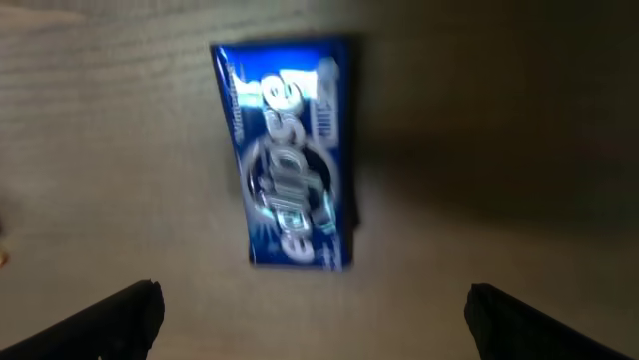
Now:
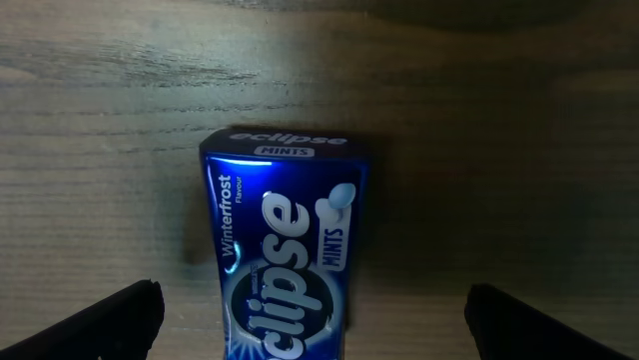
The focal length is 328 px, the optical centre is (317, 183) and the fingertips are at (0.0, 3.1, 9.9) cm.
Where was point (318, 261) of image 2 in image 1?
[314, 135]
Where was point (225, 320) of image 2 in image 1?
[244, 200]
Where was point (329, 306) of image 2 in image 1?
[328, 180]
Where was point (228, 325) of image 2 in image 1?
[247, 205]
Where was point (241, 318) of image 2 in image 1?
[256, 197]
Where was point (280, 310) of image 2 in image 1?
[287, 187]
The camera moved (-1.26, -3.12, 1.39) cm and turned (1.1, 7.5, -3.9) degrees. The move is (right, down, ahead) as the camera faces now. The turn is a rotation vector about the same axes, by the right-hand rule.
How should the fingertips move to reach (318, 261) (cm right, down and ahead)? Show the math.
Match in image 1: (314, 135)
Lens distortion: small
Corrected for the turn = (314, 135) rotated by (-1.1, -7.5, 3.9) degrees = (274, 139)
Shift in y = 139 - 261 = -122 px
Pixels from centre = 139 - 183 = -44 px
Depth = (focal length * move down - pixels from centre * move ahead) / shift = (328 * (-3.12) - (-44) * 1.39) / (-122) = (-1023.36 - (-61.16)) / (-122) = -962.2 / (-122) = 7.9 cm
Right of the camera = (x - centre x) * depth / focal length = (318 - 317) * 7.9 / 328 = 0.0 cm
Down from the camera = (y - centre y) * depth / focal length = (261 - 183) * 7.9 / 328 = 1.9 cm
Offset = (right, down, depth) - fingertips = (0.0, 1.9, 7.9) - (0.0, 3.1, 9.9) = (0.0, -1.2, -2.0) cm
If I closed now, would that point be between the fingertips? no
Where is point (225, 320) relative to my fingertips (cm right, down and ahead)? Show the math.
Match in image 1: (244, 200)
Lens distortion: small
Corrected for the turn = (244, 200) rotated by (-1.1, -7.5, 3.9) degrees = (196, 200)
Shift in y = 200 - 320 = -120 px
Pixels from centre = 200 - 183 = 17 px
Depth = (focal length * move down - pixels from centre * move ahead) / shift = (328 * (-3.12) - 17 * 1.39) / (-120) = (-1023.36 - 23.63) / (-120) = -1046.99 / (-120) = 8.7 cm
Right of the camera = (x - centre x) * depth / focal length = (225 - 317) * 8.7 / 328 = -2.4 cm
Down from the camera = (y - centre y) * depth / focal length = (320 - 183) * 8.7 / 328 = 3.6 cm
Offset = (right, down, depth) - fingertips = (-2.4, 3.6, 8.7) - (0.0, 3.1, 9.9) = (-2.4, 0.5, -1.2) cm
If I closed now, would that point be between the fingertips? maybe
